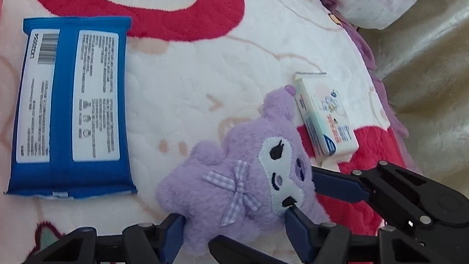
viewer distance to the bear-print blanket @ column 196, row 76: 20 cm
the small white tissue pack @ column 327, row 120 longest dimension: 9 cm
more distant: the small white tissue pack @ column 327, row 120 or the blue wipes pack @ column 72, row 106: the small white tissue pack
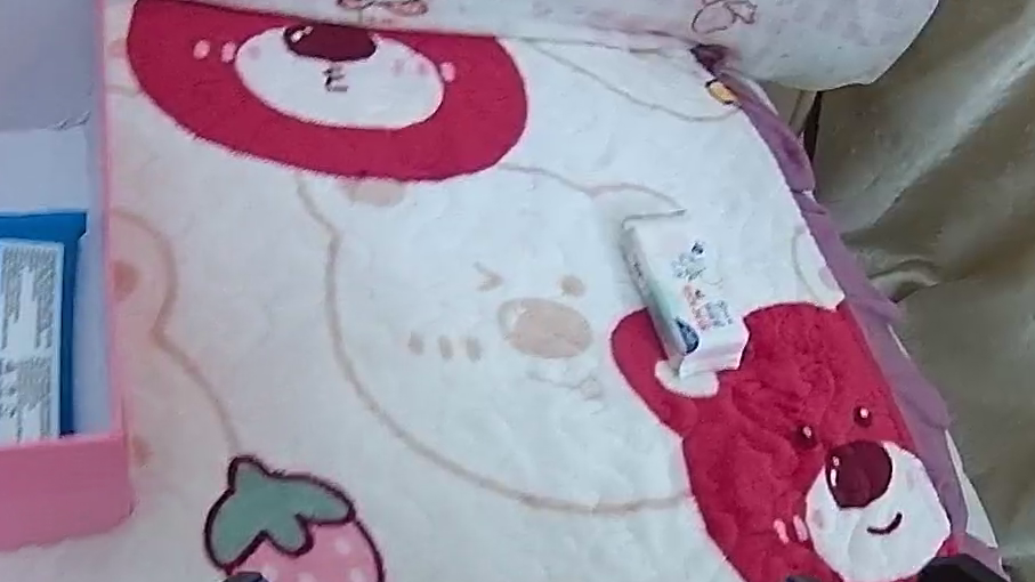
viewer distance to the bear-print blanket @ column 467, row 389: 38 cm
the small white packet longest dimension: 9 cm
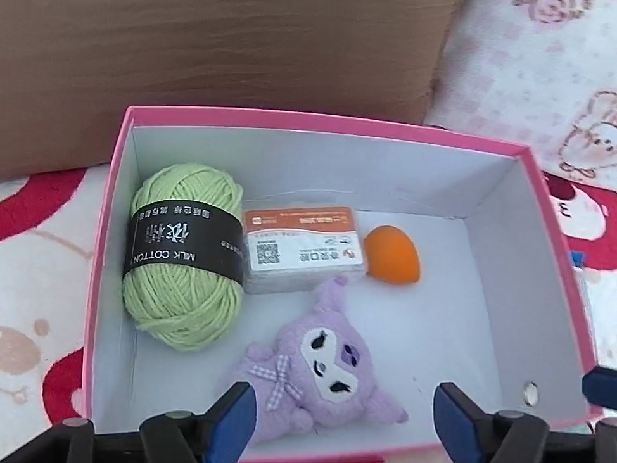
viewer distance to the purple plush toy: 29 cm
